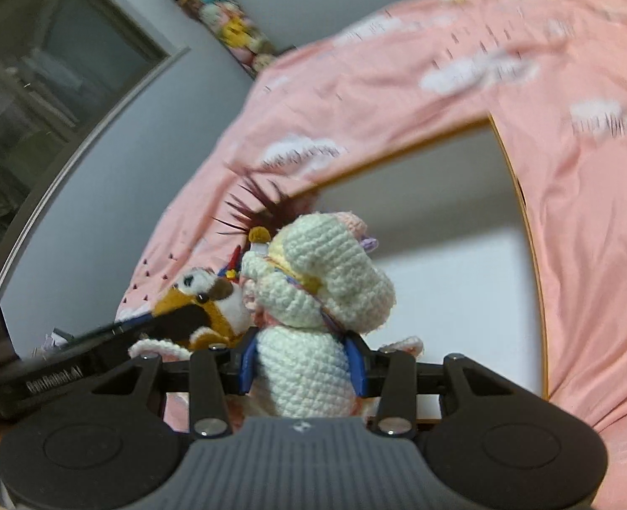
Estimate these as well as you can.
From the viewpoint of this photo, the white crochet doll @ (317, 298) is 117 mm away.
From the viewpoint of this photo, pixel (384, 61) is 522 mm away.
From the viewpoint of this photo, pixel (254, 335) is 120 mm away.
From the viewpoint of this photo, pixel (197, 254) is 484 mm away.
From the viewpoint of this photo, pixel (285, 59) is 1033 mm away.
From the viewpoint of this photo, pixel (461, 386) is 69 mm away.
